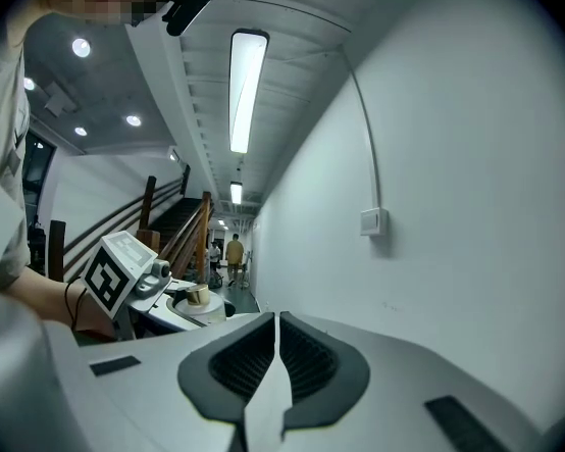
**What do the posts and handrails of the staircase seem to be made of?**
They seem to be made of wood.

**How far is the spot at (196, 299) from me, looking through this camera?**
Approx. 17 centimetres

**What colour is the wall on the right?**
White

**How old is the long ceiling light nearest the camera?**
I can't tell how old the light is from the photo.

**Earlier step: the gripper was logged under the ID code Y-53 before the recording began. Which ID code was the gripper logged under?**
Y-53

